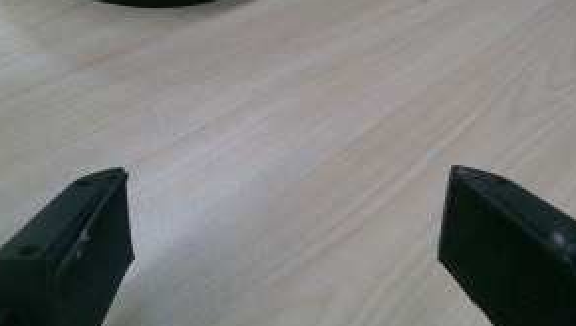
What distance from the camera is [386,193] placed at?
174mm

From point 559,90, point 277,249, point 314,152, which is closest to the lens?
point 277,249

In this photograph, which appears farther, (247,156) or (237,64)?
(237,64)

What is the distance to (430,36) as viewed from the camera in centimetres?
23.4

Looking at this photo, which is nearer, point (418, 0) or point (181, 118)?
point (181, 118)

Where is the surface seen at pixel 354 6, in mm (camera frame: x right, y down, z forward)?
(34, -80, 227)

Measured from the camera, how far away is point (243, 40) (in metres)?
0.190

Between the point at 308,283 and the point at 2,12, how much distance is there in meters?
0.154

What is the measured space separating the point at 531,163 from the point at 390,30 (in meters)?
0.092

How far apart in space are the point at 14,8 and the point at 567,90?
273 mm

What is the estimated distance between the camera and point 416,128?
0.646ft

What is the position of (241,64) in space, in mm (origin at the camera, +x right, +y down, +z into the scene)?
(-20, -42, 183)

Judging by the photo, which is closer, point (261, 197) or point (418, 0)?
point (261, 197)

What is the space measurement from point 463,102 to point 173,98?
13.8 centimetres

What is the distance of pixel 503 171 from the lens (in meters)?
0.200

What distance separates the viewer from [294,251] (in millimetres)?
149

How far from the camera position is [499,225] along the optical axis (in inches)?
3.24

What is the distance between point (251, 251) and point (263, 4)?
0.400 feet

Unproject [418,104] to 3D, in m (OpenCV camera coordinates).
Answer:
(0.059, -0.027, 0.205)

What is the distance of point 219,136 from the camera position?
16.2 cm

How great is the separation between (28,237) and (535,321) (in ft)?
0.274

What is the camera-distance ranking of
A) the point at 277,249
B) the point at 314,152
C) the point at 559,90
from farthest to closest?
the point at 559,90
the point at 314,152
the point at 277,249

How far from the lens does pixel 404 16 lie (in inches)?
9.27
